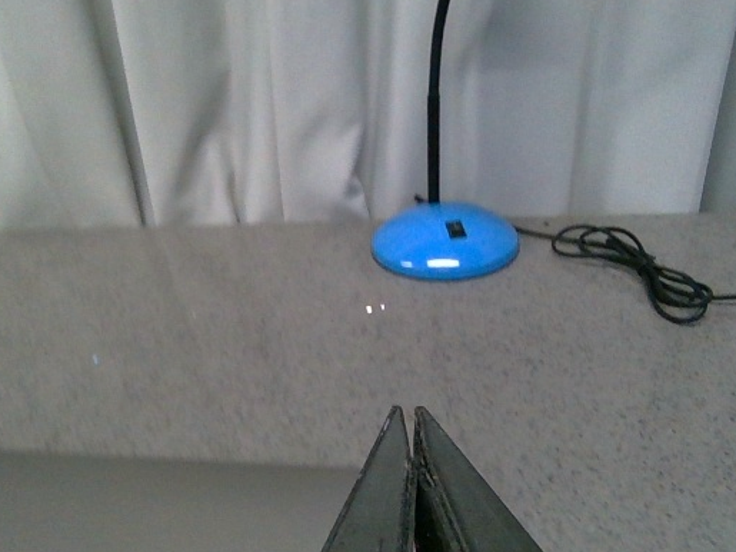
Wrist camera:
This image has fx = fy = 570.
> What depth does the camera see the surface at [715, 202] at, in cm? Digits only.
63.3
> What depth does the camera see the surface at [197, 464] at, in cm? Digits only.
33.6
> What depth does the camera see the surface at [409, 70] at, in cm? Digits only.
57.4
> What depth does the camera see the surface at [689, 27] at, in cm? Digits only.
54.0
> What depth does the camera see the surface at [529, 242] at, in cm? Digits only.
57.4
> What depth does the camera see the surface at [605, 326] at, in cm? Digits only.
44.0
